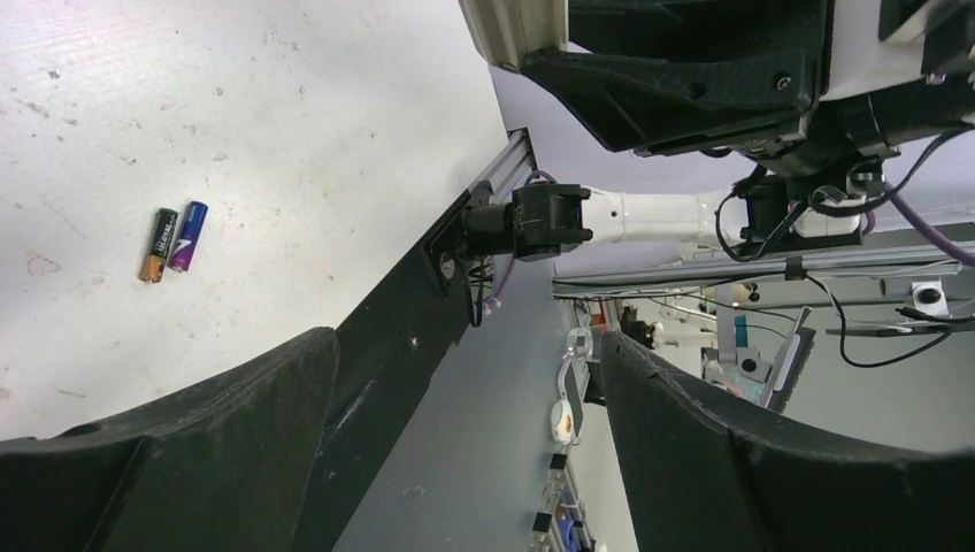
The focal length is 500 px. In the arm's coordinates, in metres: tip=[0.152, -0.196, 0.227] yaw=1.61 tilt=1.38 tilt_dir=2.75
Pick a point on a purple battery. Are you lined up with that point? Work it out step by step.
Purple battery: at (184, 247)
Where the gripper would land if lowered vertically: (69, 354)
Offset right in the picture ≈ 0.044 m
Offset up in the picture ≈ 0.065 m
Picture right, in the arm's axes = (cos(yaw), sin(yaw)) = (cos(1.61), sin(1.61)) = (-0.039, 0.999)
Picture up, in the arm's axes = (-sin(yaw), cos(yaw)) = (-0.999, -0.039)
Move = offset right × picture right + offset up × picture up = 0.044 × (-0.039, 0.999) + 0.065 × (-0.999, -0.039) = (-0.067, 0.041) m
Target = tip + move = (0.152, -0.196) + (-0.067, 0.041) = (0.085, -0.155) m
Distance to move = √((-0.067)² + 0.041²) = 0.079 m
Lined up (within 0.02 m)? 0.079 ≥ 0.02, so no
